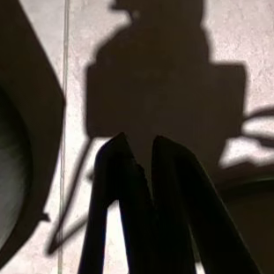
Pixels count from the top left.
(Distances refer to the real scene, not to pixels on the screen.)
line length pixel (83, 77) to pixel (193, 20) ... 3.9 inches
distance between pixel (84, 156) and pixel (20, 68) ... 3.6 inches
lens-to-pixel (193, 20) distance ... 18.1 inches
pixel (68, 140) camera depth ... 18.8 inches
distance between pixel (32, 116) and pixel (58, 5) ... 3.7 inches
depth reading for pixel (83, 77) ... 18.5 inches
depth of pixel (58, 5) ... 18.3 inches
